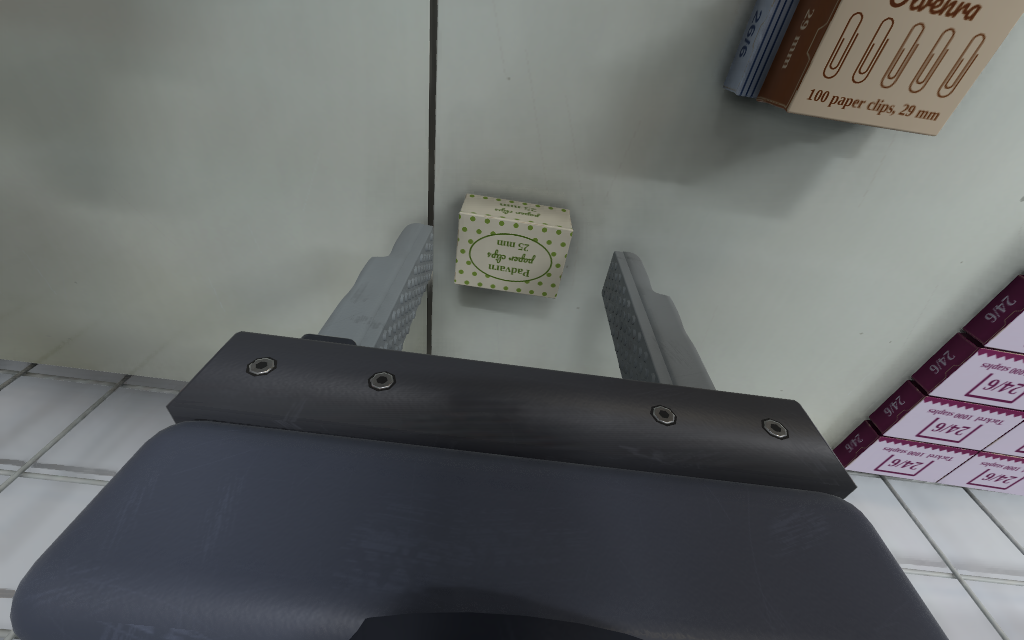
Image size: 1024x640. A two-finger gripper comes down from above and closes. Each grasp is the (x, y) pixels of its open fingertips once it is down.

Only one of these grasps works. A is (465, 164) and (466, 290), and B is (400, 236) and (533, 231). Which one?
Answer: A

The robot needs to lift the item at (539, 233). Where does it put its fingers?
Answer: [[473, 307], [535, 147]]

